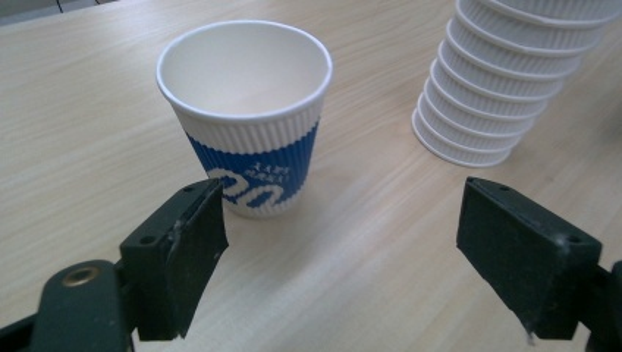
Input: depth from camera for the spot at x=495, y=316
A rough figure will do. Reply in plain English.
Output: The depth of the spot at x=495, y=316 is 17 cm.
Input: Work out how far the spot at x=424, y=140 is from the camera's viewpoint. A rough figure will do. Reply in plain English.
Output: From the lens, the spot at x=424, y=140 is about 24 cm away.
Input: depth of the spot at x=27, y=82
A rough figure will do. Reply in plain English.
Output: The spot at x=27, y=82 is at a depth of 27 cm.
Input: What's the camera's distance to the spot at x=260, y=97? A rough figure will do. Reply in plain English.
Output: The spot at x=260, y=97 is at a depth of 19 cm.
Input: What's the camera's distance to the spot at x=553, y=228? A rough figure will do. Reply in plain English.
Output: In this image, the depth of the spot at x=553, y=228 is roughly 7 cm.
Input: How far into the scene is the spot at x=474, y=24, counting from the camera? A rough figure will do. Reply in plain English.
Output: The distance between the lens and the spot at x=474, y=24 is 17 cm.
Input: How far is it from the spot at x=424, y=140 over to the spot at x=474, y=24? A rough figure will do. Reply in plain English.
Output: The distance of the spot at x=424, y=140 from the spot at x=474, y=24 is about 9 cm.
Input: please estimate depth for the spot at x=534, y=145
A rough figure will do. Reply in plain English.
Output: Along the camera's viewing axis, the spot at x=534, y=145 is 25 cm out.
